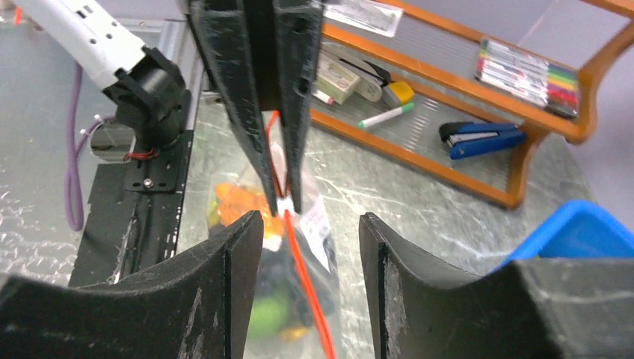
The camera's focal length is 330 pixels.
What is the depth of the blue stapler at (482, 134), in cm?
55.4
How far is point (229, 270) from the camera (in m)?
0.095
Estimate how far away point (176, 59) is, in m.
0.606
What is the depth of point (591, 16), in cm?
61.2
